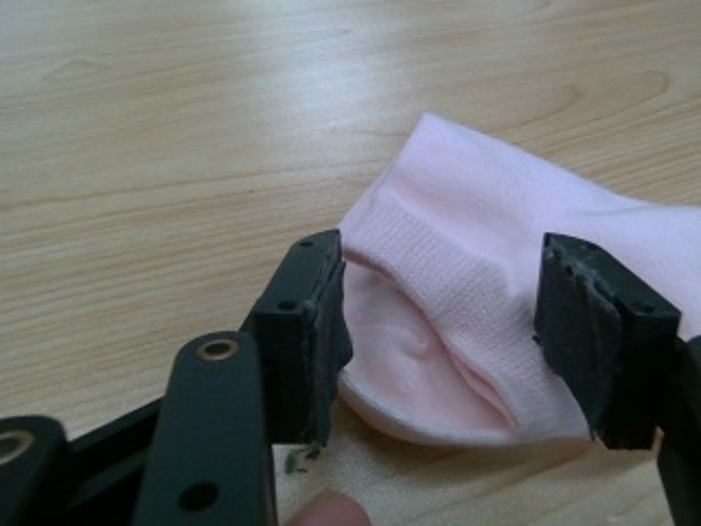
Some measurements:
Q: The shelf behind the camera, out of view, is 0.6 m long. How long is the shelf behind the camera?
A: 0.6 m
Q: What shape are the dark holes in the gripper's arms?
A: Round
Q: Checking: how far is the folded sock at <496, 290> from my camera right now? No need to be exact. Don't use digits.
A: One hundred one millimetres.
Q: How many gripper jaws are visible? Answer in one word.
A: Two
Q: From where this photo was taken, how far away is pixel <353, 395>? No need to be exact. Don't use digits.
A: Ninety-seven millimetres.
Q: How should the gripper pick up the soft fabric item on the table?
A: Close the jaws gently around a fold of the fabric and lift slowly so it doesn't slip or snag.
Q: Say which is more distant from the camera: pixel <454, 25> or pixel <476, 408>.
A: Pixel <454, 25>.
